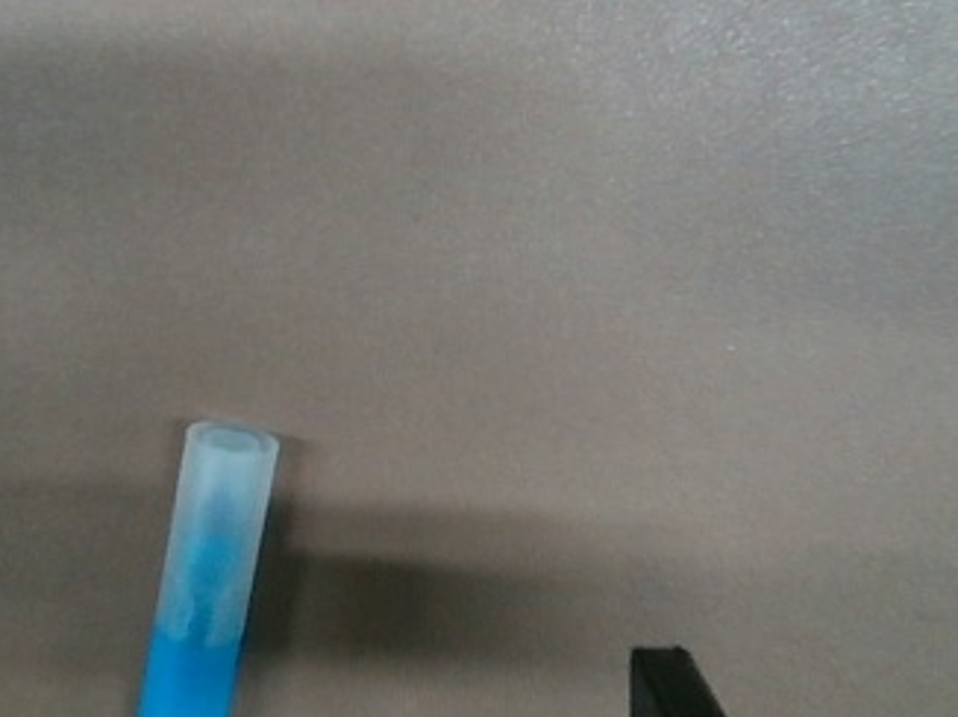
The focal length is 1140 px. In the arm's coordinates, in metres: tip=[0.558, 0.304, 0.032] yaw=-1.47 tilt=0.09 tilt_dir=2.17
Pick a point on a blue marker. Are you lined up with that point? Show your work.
Blue marker: at (224, 489)
Where the gripper would land: (322, 572)
Gap right in the image: about -0.015 m
Gap up in the image: about 0.018 m
Image right, in the arm's axes = (cos(yaw), sin(yaw)) = (cos(-1.47), sin(-1.47)) = (0.101, -0.995)
Image up, in the arm's axes = (-sin(yaw), cos(yaw)) = (0.995, 0.101)
Move = gap right * image right + gap up * image up = -0.015 * (0.101, -0.995) + 0.018 * (0.995, 0.101) = (0.016, 0.017) m
New position = tip + move = (0.558, 0.304) + (0.016, 0.017) = (0.574, 0.321) m
Length of the move = sqrt(0.016^2 + 0.017^2) = 0.023 m
Lined up (within 0.02 m)? 0.023 >= 0.02, so no
